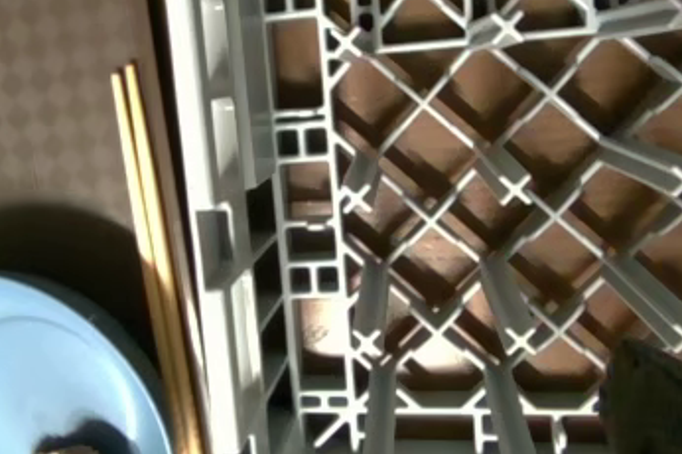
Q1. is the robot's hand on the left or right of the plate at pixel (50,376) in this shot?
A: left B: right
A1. B

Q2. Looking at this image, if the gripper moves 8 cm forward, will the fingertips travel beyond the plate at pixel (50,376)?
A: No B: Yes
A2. A

